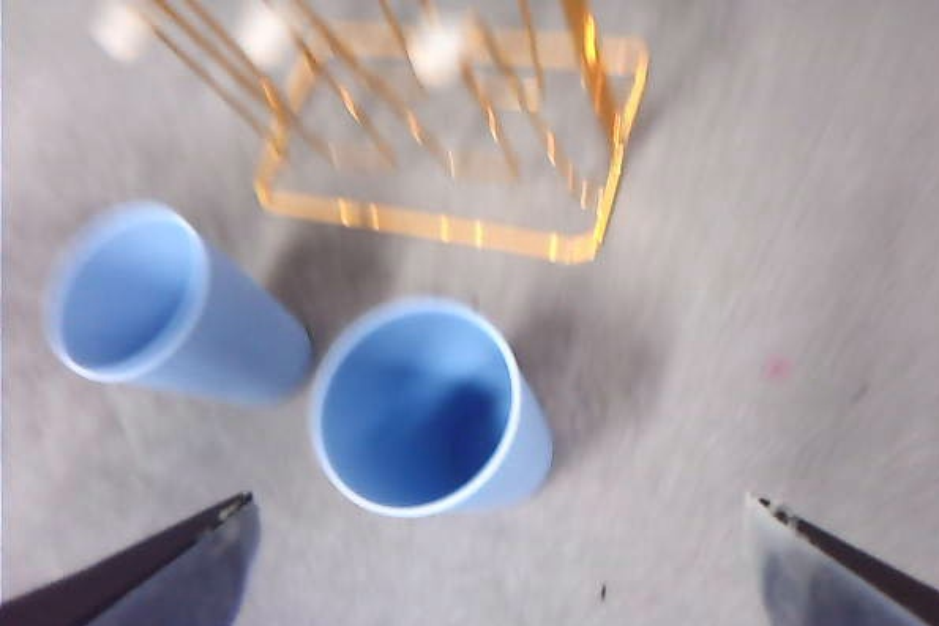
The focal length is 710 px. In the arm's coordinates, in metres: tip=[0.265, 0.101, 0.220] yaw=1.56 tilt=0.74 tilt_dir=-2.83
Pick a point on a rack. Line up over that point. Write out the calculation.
Rack: pixel (461, 231)
Spot straight below the gripper: (639, 575)
Offset right in the image ≈ -0.090 m
Offset up in the image ≈ 0.187 m
Image right, in the arm's axes = (cos(yaw), sin(yaw)) = (cos(1.56), sin(1.56)) = (0.011, 1.000)
Image up, in the arm's axes = (-sin(yaw), cos(yaw)) = (-1.000, 0.011)
Move = offset right × image right + offset up × image up = -0.090 × (0.011, 1.000) + 0.187 × (-1.000, 0.011) = (-0.188, -0.088) m
New position = tip + move = (0.265, 0.101) + (-0.188, -0.088) = (0.077, 0.013) m
Distance to move = √((-0.188)² + (-0.088)²) = 0.208 m
Lined up before moving (within 0.02 m)? 0.208 ≥ 0.02, so no
